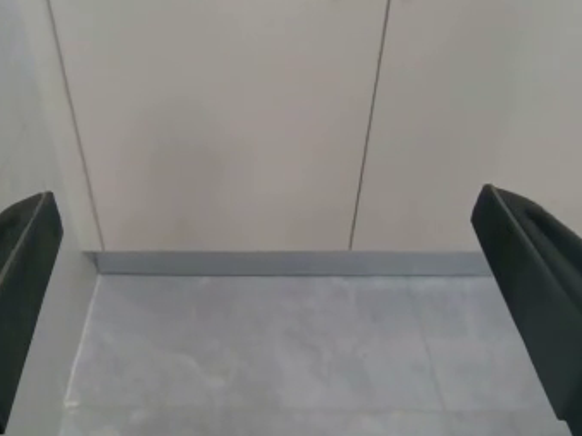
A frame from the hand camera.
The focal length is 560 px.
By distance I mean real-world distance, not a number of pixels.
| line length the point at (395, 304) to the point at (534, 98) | 39.8 cm. |
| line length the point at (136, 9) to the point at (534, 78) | 49.6 cm. |
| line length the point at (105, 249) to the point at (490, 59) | 61.0 cm. |
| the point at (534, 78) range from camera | 73.8 cm. |
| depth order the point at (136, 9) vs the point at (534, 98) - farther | The point at (534, 98). |
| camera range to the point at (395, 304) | 98.0 cm. |
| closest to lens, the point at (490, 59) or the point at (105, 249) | The point at (490, 59). |
